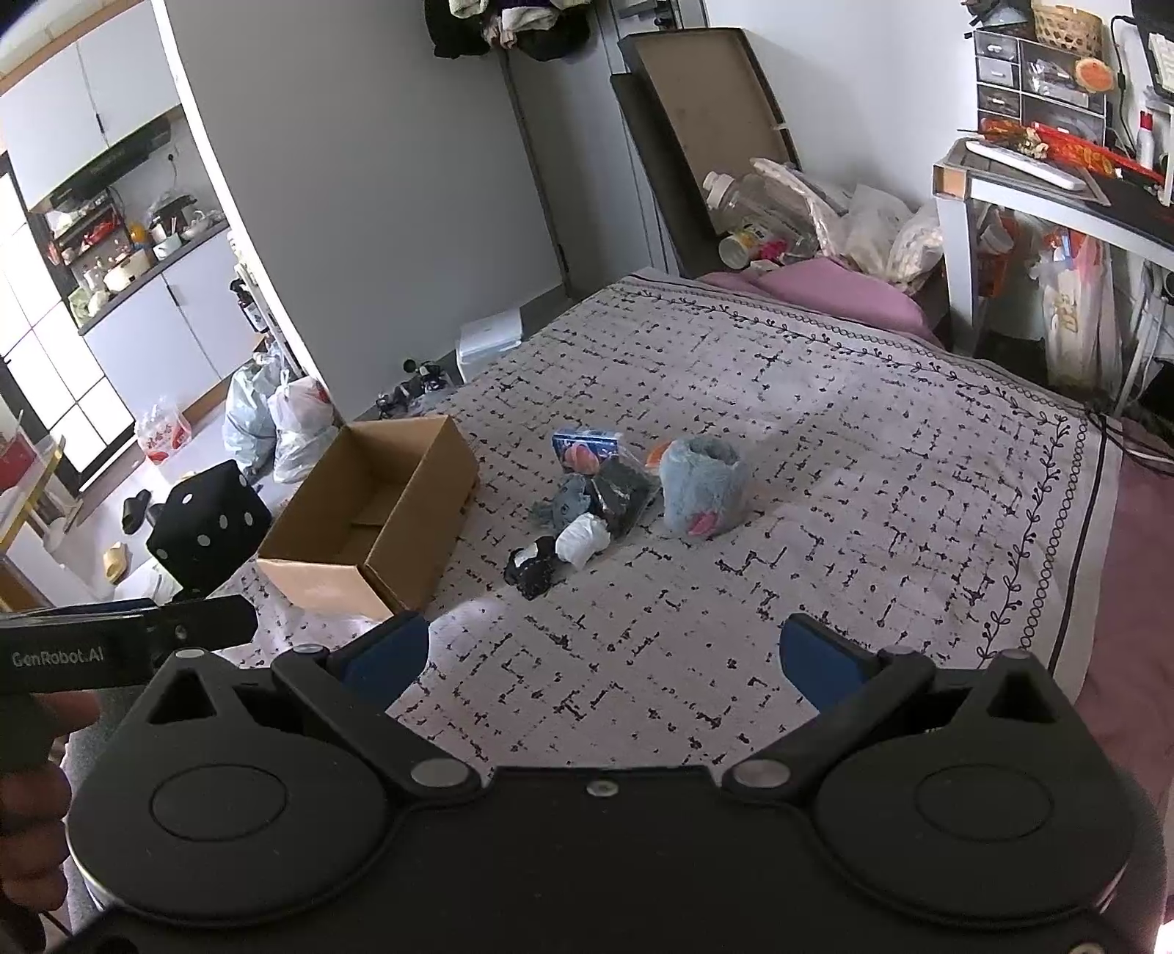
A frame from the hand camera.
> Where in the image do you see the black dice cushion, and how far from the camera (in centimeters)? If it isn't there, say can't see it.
209,525, 110.9 cm
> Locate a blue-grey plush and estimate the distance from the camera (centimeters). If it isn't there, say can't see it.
700,487, 41.7 cm
